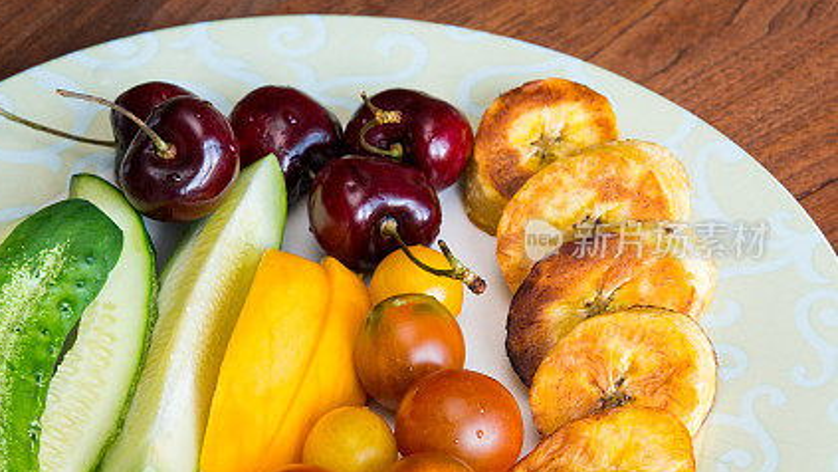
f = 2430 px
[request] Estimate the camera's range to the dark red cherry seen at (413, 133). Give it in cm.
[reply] It's 59.1 centimetres away.
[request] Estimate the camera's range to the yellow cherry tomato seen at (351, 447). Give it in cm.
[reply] It's 52.6 centimetres away.
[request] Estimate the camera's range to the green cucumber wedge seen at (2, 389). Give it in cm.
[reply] It's 52.0 centimetres away.
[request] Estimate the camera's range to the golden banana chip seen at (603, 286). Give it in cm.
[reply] It's 55.2 centimetres away.
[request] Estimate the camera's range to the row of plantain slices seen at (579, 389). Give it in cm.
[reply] It's 53.6 centimetres away.
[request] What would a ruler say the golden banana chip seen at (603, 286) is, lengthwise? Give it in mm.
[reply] Looks like 47 millimetres.
